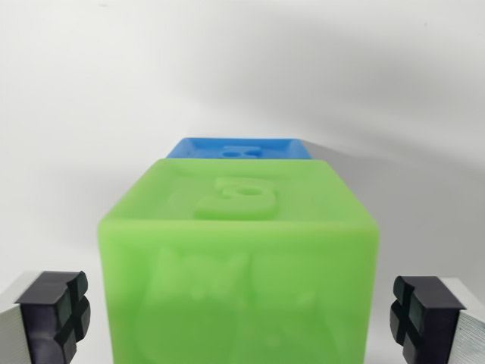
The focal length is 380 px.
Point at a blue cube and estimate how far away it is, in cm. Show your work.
Position in the image: (213, 148)
Endpoints: (174, 148), (306, 149)
Span in the image = √((306 - 174)² + (149 - 148)²) = 132 px
Actual span ≈ 5.4 cm
Distance = focal length × actual span / span in the image = 380 × 5.4 / 132 = 15.5 cm
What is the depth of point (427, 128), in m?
0.169
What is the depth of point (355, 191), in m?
0.177
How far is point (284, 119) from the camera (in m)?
0.168
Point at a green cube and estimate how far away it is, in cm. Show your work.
Position in the image: (239, 262)
Endpoints: (102, 261), (375, 261)
Span in the image = 375 - 102 = 273 px
Actual span ≈ 5.3 cm
Distance = focal length × actual span / span in the image = 380 × 5.3 / 273 = 7.4 cm
